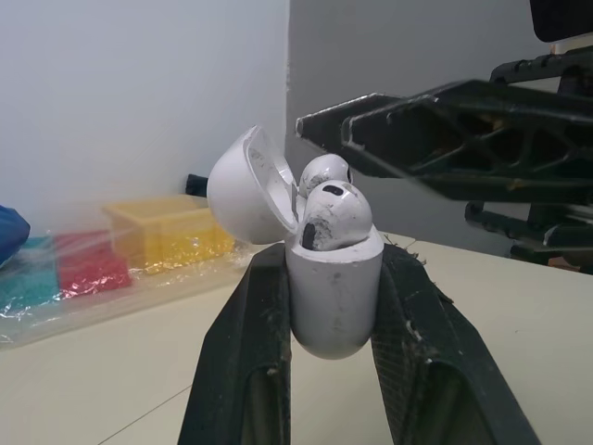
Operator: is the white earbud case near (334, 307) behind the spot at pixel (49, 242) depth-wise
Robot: No
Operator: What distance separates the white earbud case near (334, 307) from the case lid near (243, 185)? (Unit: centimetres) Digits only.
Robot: 2.9
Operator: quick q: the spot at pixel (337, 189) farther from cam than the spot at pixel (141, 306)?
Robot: No
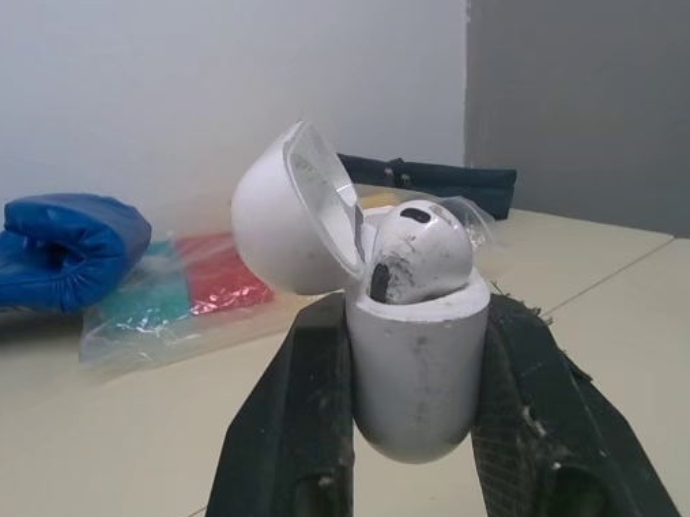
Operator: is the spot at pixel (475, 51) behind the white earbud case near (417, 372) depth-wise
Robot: Yes
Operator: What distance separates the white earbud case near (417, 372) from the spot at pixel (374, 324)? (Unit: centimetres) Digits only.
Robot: 0.9
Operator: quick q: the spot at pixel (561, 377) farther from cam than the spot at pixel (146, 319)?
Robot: No
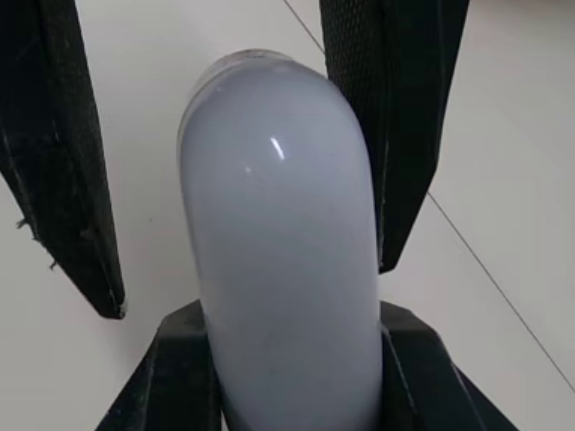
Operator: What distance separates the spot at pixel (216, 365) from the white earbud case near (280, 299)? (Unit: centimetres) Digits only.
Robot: 1.6
